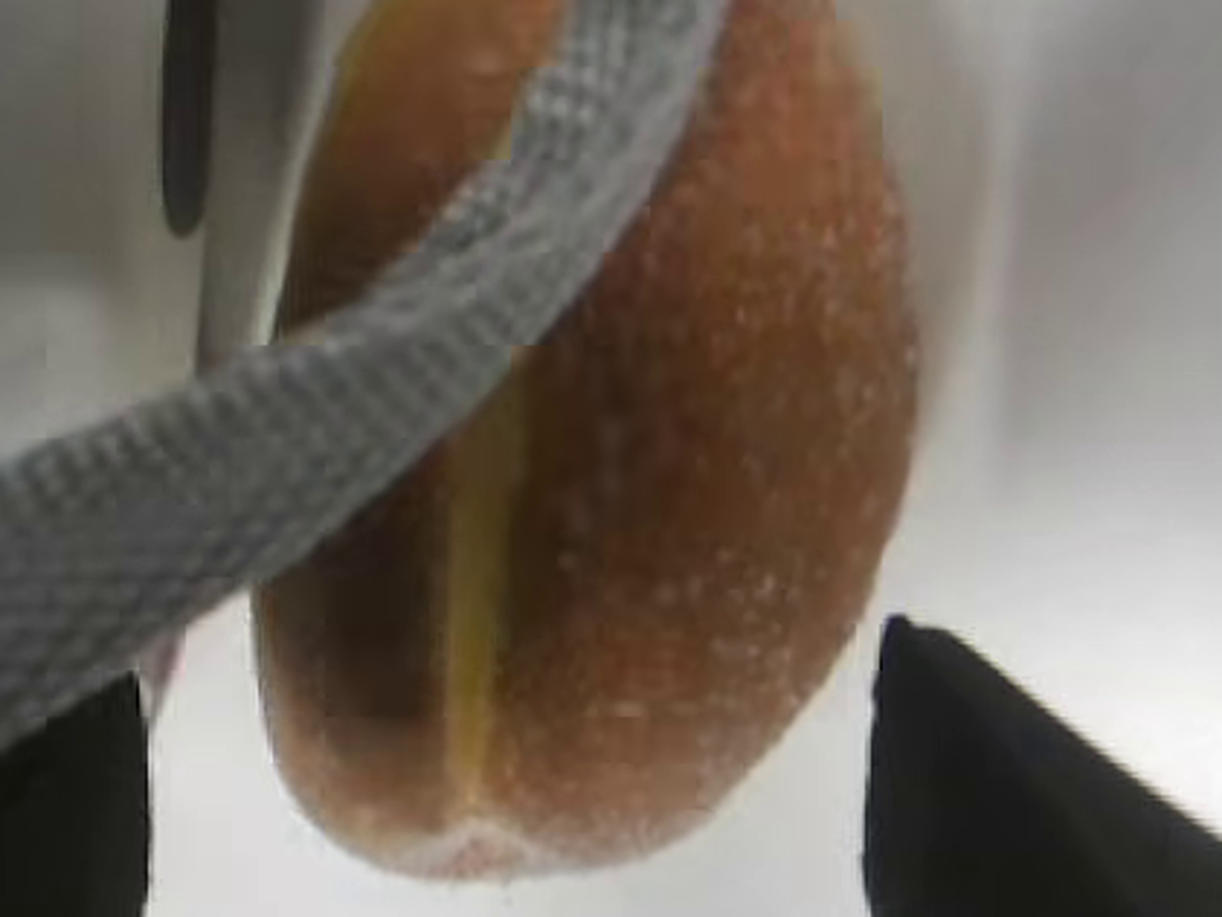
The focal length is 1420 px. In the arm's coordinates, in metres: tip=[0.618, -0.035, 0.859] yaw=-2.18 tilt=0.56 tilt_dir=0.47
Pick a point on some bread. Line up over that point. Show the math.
Bread: pixel (686, 369)
Where the gripper would land: (592, 665)
Gap right in the picture: about 0.006 m
Gap up in the picture: about 0.028 m
Picture right, in the arm's axes = (cos(yaw), sin(yaw)) = (cos(-2.18), sin(-2.18)) = (-0.572, -0.820)
Picture up, in the arm's axes = (-sin(yaw), cos(yaw)) = (0.820, -0.572)
Move = gap right * picture right + gap up * picture up = 0.006 * (-0.572, -0.820) + 0.028 * (0.820, -0.572) = (0.020, -0.021) m
Goal = tip + move = (0.618, -0.035) + (0.020, -0.021) = (0.638, -0.056) m
Distance to move = sqrt(0.020^2 + (-0.021)^2) = 0.029 m
Lined up to begin with (within 0.02 m)? 0.029 >= 0.02, so no
